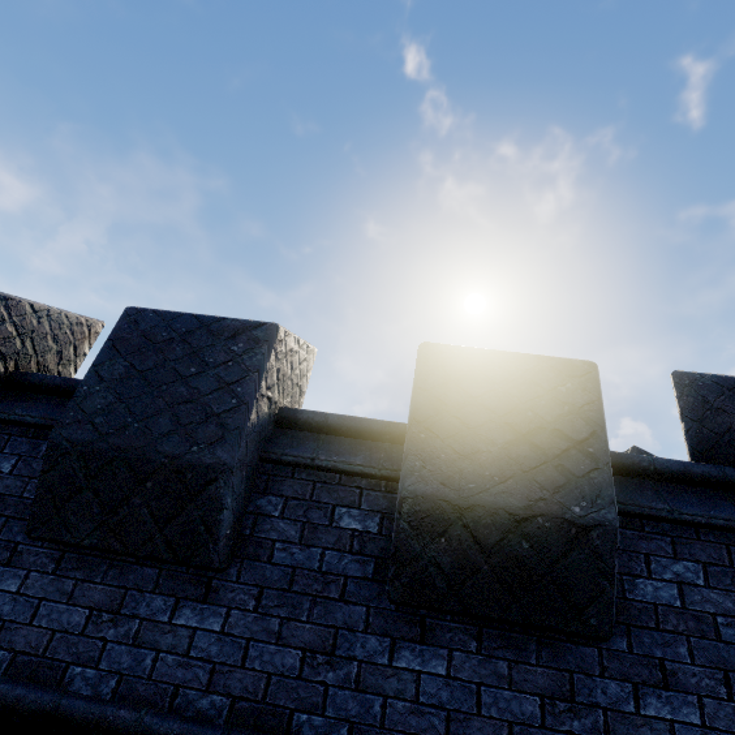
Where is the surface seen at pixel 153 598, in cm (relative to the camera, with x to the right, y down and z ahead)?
(-146, 158, 296)

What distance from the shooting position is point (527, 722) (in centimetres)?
250

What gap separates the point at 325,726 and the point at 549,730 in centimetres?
132

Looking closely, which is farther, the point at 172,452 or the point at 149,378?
the point at 149,378

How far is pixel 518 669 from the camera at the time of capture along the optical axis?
2629 mm

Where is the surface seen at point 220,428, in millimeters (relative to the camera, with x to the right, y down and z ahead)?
(-1020, 426, 2974)

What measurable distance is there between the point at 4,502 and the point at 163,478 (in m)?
1.52

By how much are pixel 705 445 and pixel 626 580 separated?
1.48m

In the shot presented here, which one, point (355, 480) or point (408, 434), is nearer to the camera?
point (408, 434)

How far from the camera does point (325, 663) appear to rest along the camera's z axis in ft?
8.90

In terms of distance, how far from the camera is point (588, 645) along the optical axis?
2.66 meters

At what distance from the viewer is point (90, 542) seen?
289cm

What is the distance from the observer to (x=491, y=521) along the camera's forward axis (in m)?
2.63

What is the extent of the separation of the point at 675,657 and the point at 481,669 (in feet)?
4.01

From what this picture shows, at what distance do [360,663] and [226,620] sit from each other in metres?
0.93

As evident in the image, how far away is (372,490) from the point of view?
3.21 metres

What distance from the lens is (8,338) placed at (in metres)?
3.91

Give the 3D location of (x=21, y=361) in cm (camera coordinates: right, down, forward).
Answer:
(-325, -5, 406)

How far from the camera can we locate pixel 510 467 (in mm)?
2737

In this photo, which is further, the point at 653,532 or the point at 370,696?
the point at 653,532

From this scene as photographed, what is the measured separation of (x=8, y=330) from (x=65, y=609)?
2493mm
